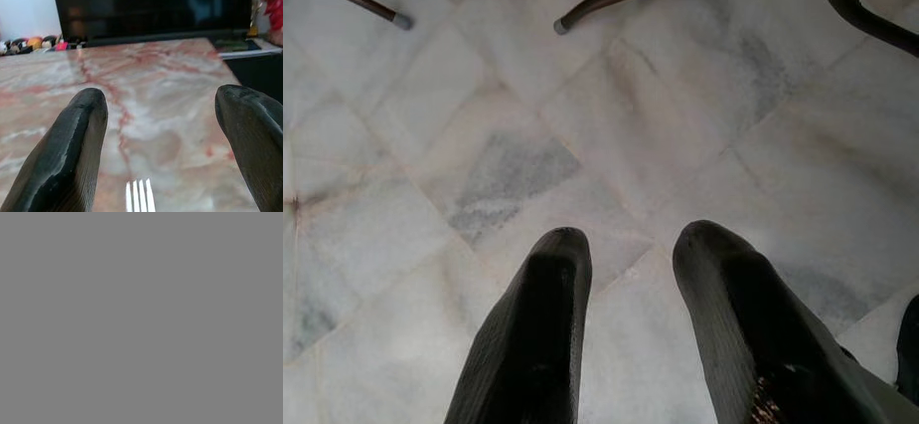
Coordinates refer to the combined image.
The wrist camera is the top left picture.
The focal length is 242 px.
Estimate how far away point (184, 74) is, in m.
0.519
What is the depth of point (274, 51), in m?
1.058
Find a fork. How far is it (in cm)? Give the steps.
Location: (141, 201)
Opposite edges: (126, 203), (153, 201)
Size in the image = √((153 − 126)² + (203 − 201)²) = 27 px
Real size ≈ 2.6 cm
Depth = focal length × real size ÷ size in the image = 242 × 2.6 ÷ 27 = 23.3 cm
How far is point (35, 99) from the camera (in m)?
0.492
